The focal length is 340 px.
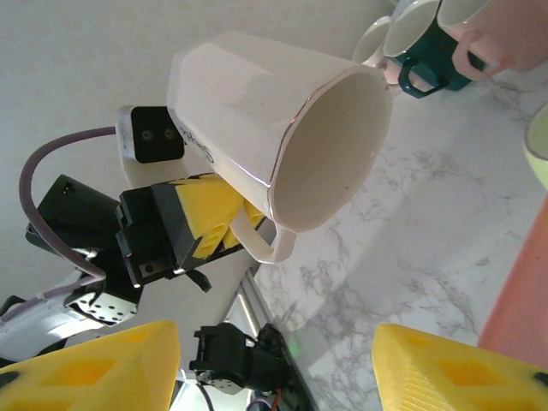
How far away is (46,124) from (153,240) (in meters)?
0.538

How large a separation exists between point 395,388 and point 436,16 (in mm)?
428

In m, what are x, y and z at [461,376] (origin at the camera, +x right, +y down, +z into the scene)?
(0.040, 0.035, 0.070)

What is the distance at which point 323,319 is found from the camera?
20.38 inches

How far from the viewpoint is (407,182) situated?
477 mm

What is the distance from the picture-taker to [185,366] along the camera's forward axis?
0.491 meters

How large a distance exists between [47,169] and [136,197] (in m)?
0.533

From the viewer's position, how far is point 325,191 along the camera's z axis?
198 millimetres

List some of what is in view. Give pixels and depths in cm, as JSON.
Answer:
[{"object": "white mug", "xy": [244, 98], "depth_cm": 14.7}]

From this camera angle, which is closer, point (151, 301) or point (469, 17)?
point (469, 17)

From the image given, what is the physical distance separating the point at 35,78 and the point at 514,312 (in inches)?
30.27

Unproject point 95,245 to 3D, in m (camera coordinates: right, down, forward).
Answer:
(-0.152, 0.032, 0.286)

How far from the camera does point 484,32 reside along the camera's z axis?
1.107 feet

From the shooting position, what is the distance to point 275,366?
1.745 ft

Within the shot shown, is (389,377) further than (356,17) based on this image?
No

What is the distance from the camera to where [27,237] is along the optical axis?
29.0cm

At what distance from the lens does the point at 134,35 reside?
61.7 centimetres

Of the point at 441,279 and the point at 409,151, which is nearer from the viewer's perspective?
the point at 441,279
